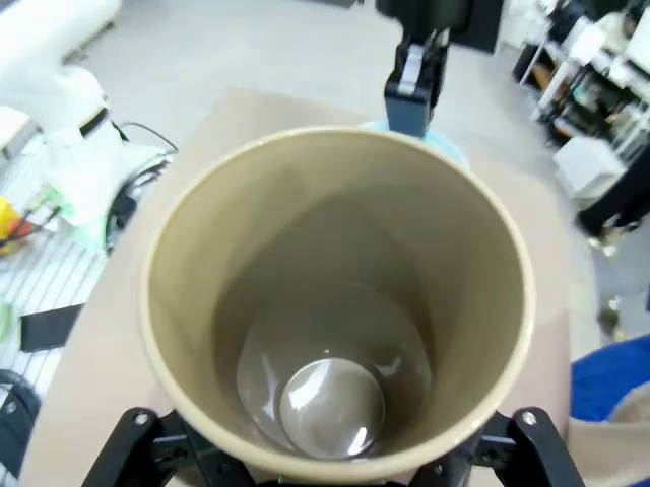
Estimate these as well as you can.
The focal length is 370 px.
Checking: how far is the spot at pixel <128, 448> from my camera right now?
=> approximately 3.0 inches
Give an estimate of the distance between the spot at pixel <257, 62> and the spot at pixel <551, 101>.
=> approximately 81.3 inches
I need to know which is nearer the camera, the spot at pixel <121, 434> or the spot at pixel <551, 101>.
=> the spot at pixel <121, 434>
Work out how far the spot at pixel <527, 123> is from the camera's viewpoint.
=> approximately 88.0 inches
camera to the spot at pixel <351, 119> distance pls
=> approximately 22.3 inches
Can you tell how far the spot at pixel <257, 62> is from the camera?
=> approximately 81.8 inches
